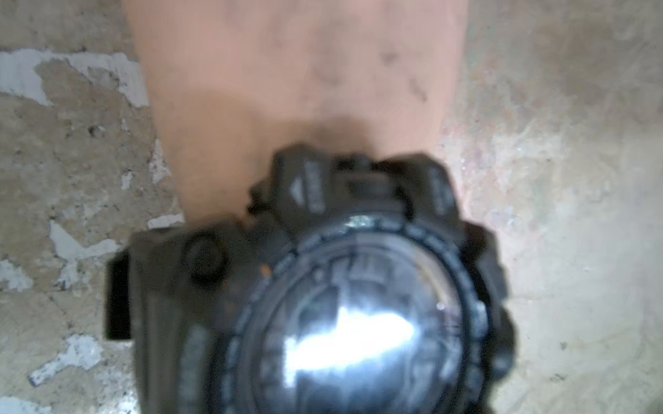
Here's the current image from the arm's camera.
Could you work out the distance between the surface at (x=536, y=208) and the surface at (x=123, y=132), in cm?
22.3 centimetres
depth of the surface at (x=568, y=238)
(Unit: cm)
Roughly 20.1 centimetres.
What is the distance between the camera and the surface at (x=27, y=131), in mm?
Approximately 87 millimetres.
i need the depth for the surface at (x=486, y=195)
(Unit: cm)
Depth: 17.0 centimetres.
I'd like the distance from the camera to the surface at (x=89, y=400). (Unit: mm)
Around 97 millimetres.
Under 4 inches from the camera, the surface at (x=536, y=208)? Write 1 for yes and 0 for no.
0
